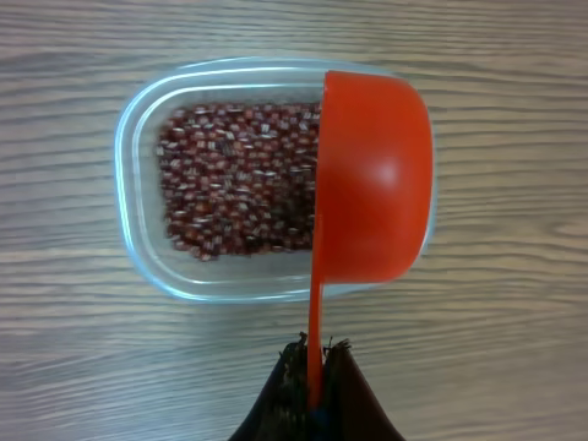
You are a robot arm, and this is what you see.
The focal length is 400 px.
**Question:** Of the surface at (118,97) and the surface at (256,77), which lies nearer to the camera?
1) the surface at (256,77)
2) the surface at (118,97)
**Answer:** 1

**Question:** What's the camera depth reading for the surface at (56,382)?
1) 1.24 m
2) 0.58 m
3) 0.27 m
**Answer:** 3

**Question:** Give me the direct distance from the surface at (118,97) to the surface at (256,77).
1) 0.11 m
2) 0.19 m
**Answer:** 1

